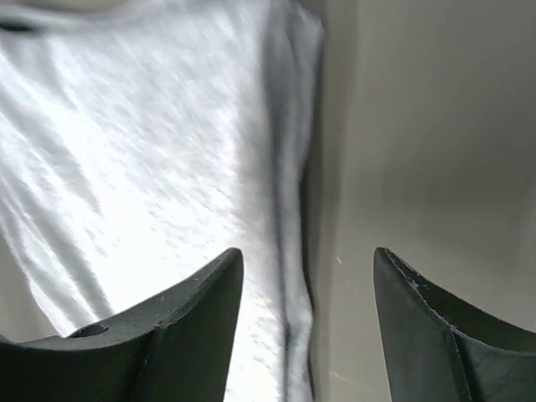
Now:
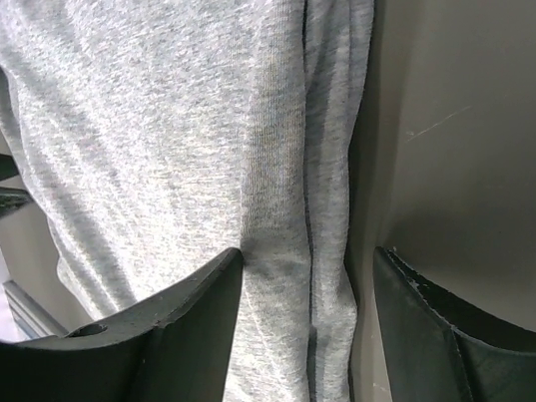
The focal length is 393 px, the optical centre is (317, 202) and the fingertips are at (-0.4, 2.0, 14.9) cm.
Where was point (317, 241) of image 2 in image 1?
[284, 255]
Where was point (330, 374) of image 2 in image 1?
[293, 366]
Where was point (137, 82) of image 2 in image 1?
[120, 129]
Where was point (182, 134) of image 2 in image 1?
[163, 171]
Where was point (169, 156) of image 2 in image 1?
[151, 188]
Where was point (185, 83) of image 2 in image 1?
[167, 130]
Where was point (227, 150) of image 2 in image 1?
[205, 185]
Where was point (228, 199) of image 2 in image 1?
[206, 226]
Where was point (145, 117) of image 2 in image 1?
[129, 156]
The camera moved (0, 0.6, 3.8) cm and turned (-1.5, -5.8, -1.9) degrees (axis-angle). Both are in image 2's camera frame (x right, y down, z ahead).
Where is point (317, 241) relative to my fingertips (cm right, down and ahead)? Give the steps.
Same point in image 1: (284, 255)
Lens distortion: small
With the camera's turn undone = (284, 255) rotated by (1.5, 5.8, 1.9) degrees = (322, 244)
Disparity in x = 322 - 317 = 5 px, too small to triangulate
Depth by eye: about 13.9 cm
Right of the camera = (x - centre x) * depth / focal length = (317 - 317) * 13.9 / 393 = 0.0 cm
Down from the camera = (y - centre y) * depth / focal length = (241 - 202) * 13.9 / 393 = 1.4 cm
Offset = (right, down, depth) - fingertips = (0.0, 1.4, 13.9) - (-0.4, 2.0, 14.9) = (0.4, -0.6, -1.0) cm
Would the fingertips close on that exact spot? maybe
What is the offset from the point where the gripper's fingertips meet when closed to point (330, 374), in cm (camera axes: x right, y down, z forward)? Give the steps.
Same point in image 1: (293, 366)
Lens distortion: small
With the camera's turn undone = (293, 366) rotated by (1.5, 5.8, 1.9) degrees = (328, 354)
Disparity in y = 354 - 374 = -20 px
Pixels from centre = 354 - 202 = 152 px
Depth = (focal length * move down - pixels from centre * move ahead) / disparity = (393 * 0.6 - 152 * 3.8) / (-20) = (235.8 - 577.6) / (-20) = -341.8 / (-20) = 17.1 cm
Right of the camera = (x - centre x) * depth / focal length = (330 - 317) * 17.1 / 393 = 0.6 cm
Down from the camera = (y - centre y) * depth / focal length = (374 - 202) * 17.1 / 393 = 7.5 cm
Offset = (right, down, depth) - fingertips = (0.6, 7.5, 17.1) - (-0.4, 2.0, 14.9) = (1.0, 5.5, 2.2) cm
Would the fingertips close on that exact spot? no
